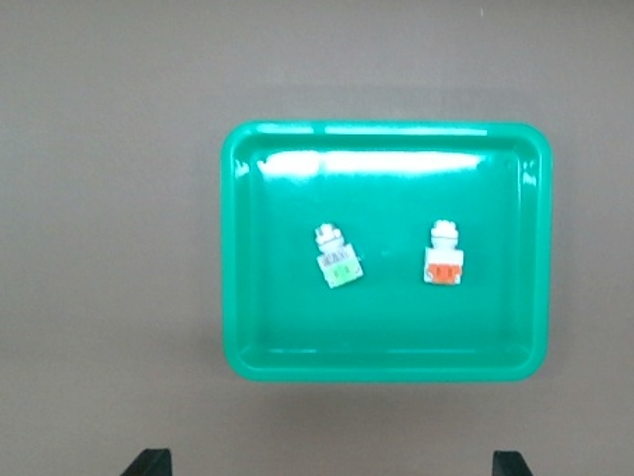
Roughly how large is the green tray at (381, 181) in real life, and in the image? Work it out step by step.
Real span ≈ 32.8 cm
Opposite edges: (223, 251), (549, 251)
Span in pixels = 549 - 223 = 326 px
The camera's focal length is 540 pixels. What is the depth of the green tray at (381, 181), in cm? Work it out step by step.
Depth = focal length × real span / span in pixels = 540 × 32.8 / 326 = 54.3 cm
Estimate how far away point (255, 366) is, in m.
0.55
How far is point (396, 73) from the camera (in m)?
0.56
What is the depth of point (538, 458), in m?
0.59
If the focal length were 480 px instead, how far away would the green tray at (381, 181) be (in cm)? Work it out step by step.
Depth = focal length × real span / span in pixels = 480 × 32.8 / 326 = 48.3 cm
